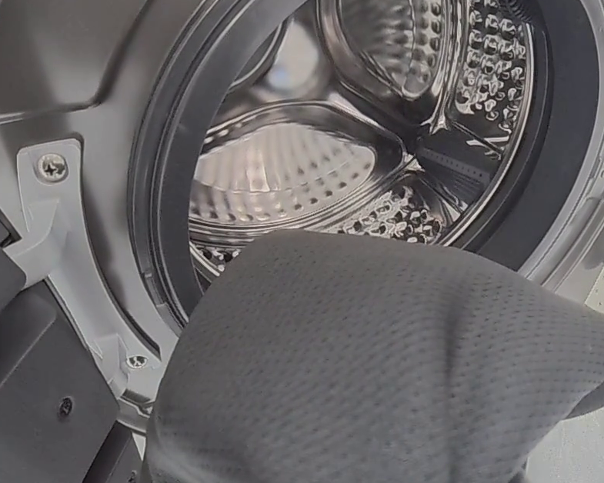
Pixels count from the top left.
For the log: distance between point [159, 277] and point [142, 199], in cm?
About 4.0cm

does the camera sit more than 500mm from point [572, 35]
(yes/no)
No

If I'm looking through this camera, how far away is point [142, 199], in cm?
About 15.2cm

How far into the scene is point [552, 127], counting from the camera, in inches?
About 10.3in

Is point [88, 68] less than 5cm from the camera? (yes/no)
No

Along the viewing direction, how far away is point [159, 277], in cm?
About 17.7cm

